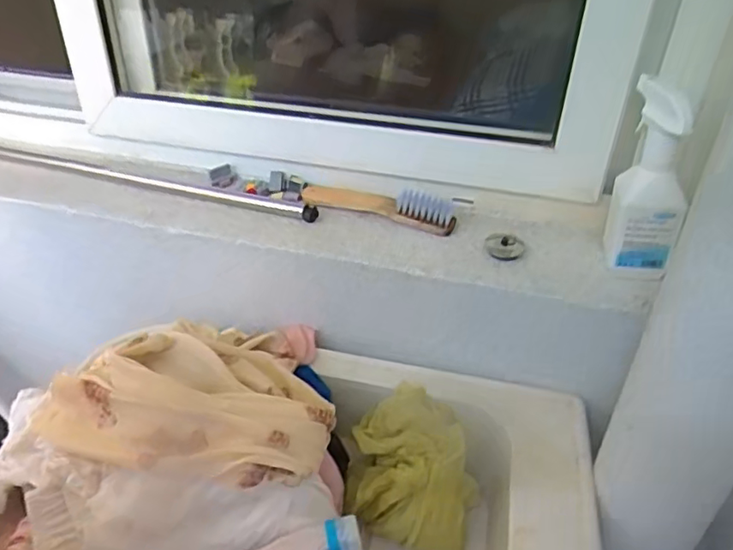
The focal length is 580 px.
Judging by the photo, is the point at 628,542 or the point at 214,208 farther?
the point at 214,208

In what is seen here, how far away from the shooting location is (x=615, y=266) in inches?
24.57

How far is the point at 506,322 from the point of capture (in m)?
0.66

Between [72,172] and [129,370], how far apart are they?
1.381 feet

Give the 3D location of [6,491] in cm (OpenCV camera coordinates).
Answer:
(-35.1, 21.1, 55.7)

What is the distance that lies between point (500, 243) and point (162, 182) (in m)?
0.46

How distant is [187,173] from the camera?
2.654 ft

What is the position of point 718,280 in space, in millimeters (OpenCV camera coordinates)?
(248, 4, 409)

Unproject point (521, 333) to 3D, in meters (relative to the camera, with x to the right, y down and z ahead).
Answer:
(0.176, 0.067, 0.659)

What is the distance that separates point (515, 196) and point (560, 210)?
0.06m

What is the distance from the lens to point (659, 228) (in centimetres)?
58.7

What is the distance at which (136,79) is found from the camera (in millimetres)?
790

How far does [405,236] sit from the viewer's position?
2.328 ft

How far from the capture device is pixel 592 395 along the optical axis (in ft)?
2.16

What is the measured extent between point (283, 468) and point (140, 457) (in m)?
0.13

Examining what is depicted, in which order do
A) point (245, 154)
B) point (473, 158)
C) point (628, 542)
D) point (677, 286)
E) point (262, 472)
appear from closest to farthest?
point (677, 286) < point (262, 472) < point (628, 542) < point (473, 158) < point (245, 154)

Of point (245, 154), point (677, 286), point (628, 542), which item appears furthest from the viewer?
point (245, 154)

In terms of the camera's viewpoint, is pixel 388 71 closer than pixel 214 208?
No

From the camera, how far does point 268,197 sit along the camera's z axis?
755mm

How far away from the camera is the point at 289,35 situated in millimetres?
2669

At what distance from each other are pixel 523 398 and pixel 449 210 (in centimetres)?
23.9

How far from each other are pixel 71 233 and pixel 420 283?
488 mm
